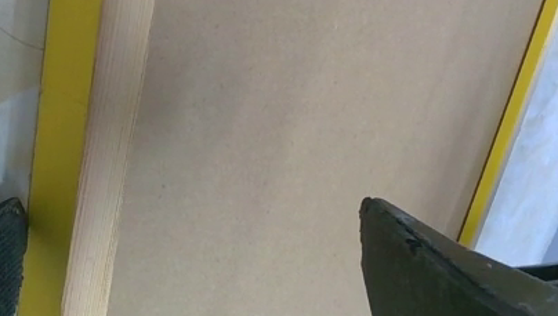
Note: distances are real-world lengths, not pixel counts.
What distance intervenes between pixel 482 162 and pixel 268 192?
0.829 ft

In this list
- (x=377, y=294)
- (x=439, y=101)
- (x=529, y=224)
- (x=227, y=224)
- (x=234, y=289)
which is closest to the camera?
(x=377, y=294)

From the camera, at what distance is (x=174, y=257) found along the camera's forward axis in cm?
19.3

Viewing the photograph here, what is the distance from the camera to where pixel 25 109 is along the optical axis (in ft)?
0.44

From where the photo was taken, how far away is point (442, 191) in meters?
0.39

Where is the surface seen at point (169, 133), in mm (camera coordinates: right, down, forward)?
(-32, -7, 168)

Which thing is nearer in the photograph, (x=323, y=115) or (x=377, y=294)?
(x=377, y=294)

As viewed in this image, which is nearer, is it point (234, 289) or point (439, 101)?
point (234, 289)

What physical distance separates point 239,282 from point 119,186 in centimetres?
9.7

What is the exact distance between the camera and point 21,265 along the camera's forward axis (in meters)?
0.14

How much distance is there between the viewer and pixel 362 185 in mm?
289

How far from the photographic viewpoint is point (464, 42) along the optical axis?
0.32 metres

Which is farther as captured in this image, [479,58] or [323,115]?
[479,58]

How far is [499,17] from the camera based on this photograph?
350mm

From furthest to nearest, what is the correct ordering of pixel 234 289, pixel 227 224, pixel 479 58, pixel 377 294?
pixel 479 58 > pixel 234 289 > pixel 227 224 > pixel 377 294

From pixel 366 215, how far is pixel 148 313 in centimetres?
8.7

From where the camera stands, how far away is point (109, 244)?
6.08 inches

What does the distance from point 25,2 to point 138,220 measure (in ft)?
0.24

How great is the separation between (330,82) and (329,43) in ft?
0.06

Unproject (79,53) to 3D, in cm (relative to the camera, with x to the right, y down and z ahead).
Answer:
(-4.5, -2.4, 12.9)

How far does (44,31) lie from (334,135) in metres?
0.14

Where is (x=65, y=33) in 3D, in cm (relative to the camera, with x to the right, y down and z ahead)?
(-4.8, -2.8, 12.9)

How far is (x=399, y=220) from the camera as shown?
0.13m
